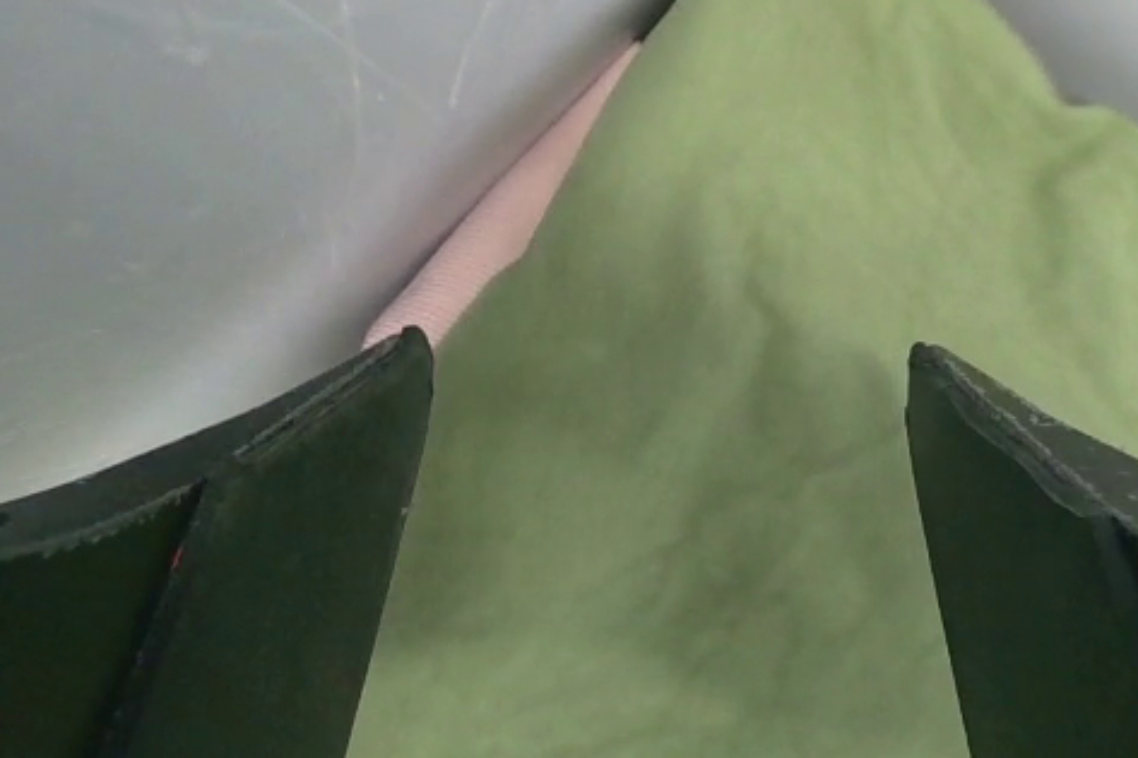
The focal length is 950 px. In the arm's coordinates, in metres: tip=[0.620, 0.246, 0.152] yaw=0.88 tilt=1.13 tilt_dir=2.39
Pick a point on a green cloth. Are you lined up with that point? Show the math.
Green cloth: pixel (662, 610)
Going straight down, the gripper lands at: (645, 390)
Error right in the image ~ 0.006 m
Error up in the image ~ -0.045 m
Image right, in the arm's axes = (cos(yaw), sin(yaw)) = (cos(0.88), sin(0.88)) = (0.637, 0.771)
Image up, in the arm's axes = (-sin(yaw), cos(yaw)) = (-0.771, 0.637)
Move = error right * image right + error up * image up = 0.006 * (0.637, 0.771) + (-0.045) * (-0.771, 0.637) = (0.039, -0.024) m
Target = tip + move = (0.620, 0.246) + (0.039, -0.024) = (0.659, 0.222) m
Length of the move = sqrt(0.039**2 + (-0.024)**2) = 0.046 m
Lined up (within 0.02 m)? 0.046 >= 0.02, so no
